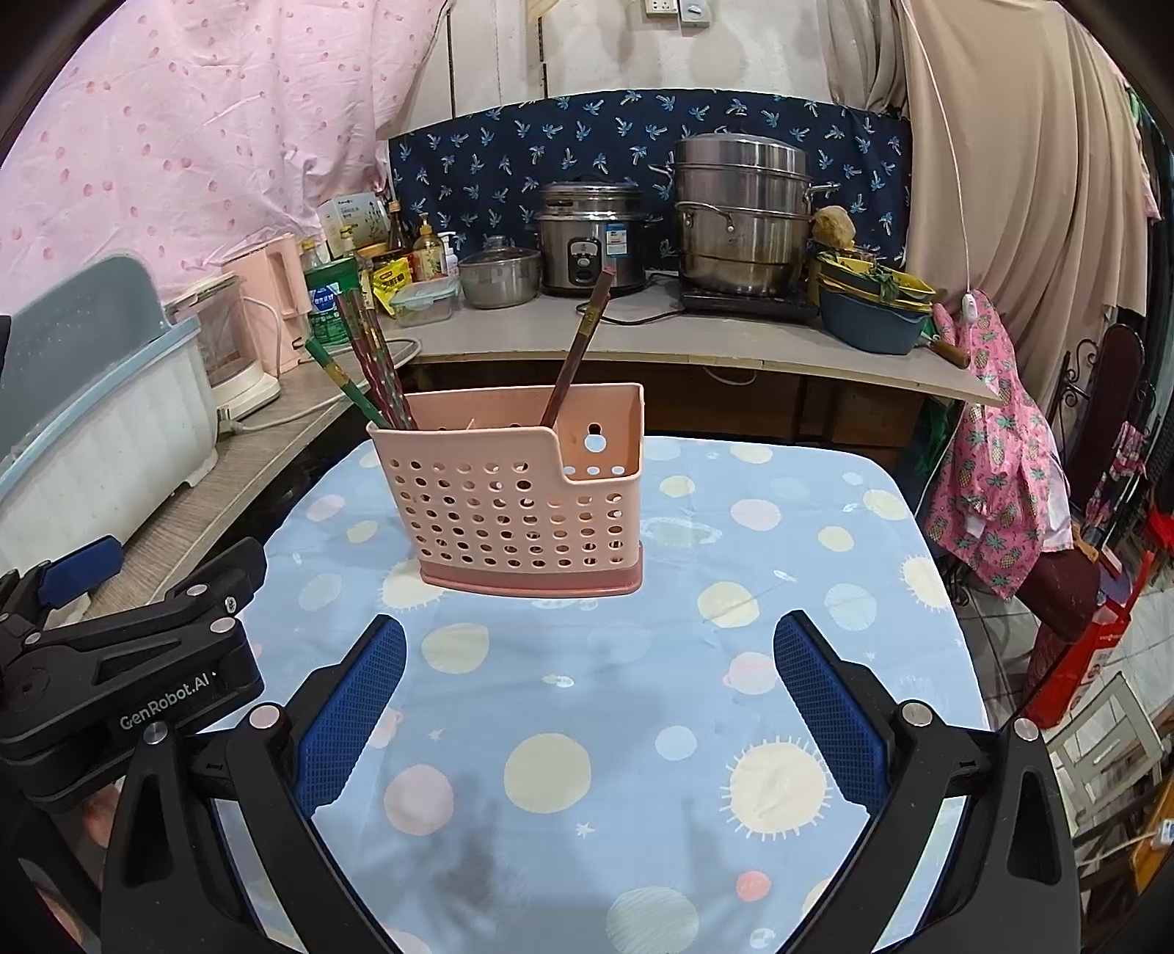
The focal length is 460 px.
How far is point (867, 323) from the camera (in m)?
0.647
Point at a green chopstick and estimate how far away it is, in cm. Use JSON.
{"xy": [336, 372], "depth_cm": 23.9}
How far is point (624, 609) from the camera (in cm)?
33.0
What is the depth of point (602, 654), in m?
0.300
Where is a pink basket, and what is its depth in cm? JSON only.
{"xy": [507, 505], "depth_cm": 29.9}
